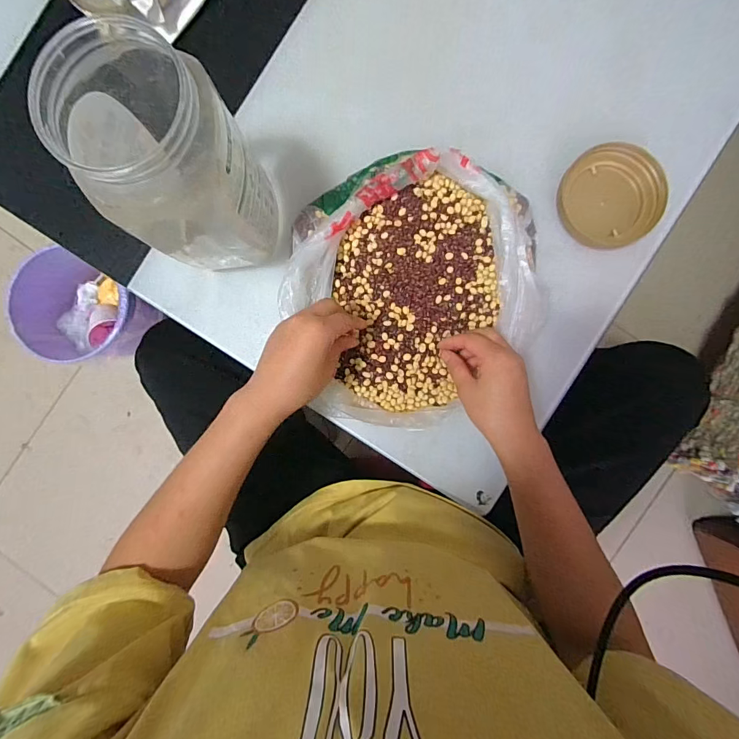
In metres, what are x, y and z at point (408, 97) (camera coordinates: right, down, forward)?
(0.047, -0.331, 0.487)

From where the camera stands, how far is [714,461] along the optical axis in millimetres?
606

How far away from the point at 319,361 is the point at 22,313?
2.225ft

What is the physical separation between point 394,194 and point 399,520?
0.339 metres

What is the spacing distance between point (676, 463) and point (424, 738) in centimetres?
67.3

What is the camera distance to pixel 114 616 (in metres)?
0.282

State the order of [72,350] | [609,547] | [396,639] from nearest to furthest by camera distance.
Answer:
[396,639] → [72,350] → [609,547]

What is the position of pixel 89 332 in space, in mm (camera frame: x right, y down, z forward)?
(-515, -67, 739)

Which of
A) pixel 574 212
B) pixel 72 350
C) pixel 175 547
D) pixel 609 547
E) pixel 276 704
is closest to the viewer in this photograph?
pixel 276 704

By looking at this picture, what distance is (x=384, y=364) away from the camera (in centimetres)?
44.0

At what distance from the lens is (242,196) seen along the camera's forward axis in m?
0.357

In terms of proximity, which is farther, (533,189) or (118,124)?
(533,189)

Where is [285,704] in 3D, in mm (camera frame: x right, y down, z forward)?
(-44, 174, 209)

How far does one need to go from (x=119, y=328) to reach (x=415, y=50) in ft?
2.056

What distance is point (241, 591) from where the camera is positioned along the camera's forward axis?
313 millimetres

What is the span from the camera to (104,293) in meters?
0.779

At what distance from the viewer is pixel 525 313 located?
42.2 cm

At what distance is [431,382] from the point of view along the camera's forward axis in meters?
0.444

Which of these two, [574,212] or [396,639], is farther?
[574,212]

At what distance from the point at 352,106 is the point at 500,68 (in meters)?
0.182

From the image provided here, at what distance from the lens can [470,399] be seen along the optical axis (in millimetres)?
381

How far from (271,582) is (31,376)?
956mm

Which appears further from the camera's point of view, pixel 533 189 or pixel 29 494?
pixel 29 494
